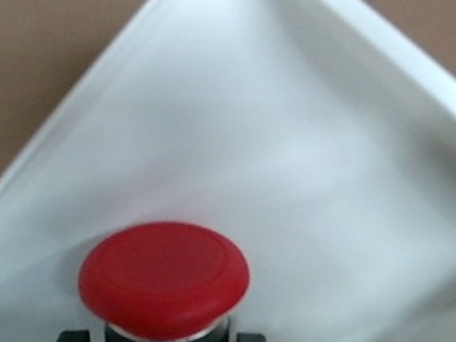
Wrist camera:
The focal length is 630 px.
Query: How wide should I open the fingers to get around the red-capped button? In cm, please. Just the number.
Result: 3.9
